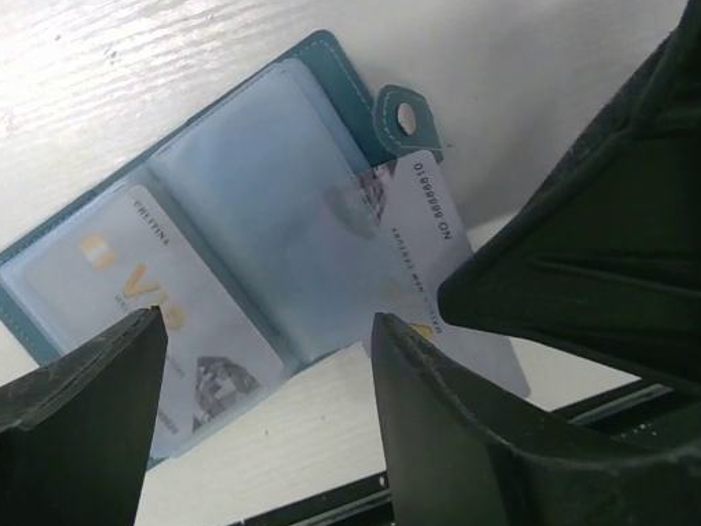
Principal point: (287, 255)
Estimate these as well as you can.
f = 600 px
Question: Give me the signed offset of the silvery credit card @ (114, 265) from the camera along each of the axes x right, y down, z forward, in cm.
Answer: [-6.5, 0.4, 22.3]

